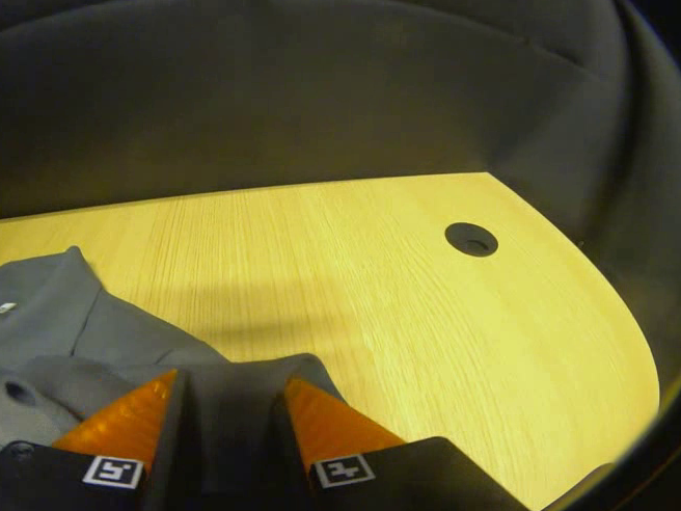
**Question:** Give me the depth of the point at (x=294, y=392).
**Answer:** around 129 millimeters

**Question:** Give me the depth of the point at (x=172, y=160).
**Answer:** around 277 millimeters

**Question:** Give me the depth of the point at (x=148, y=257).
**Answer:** around 247 millimeters

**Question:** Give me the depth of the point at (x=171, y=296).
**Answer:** around 219 millimeters

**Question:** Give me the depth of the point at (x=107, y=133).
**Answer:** around 224 millimeters

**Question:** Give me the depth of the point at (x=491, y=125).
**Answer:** around 356 millimeters

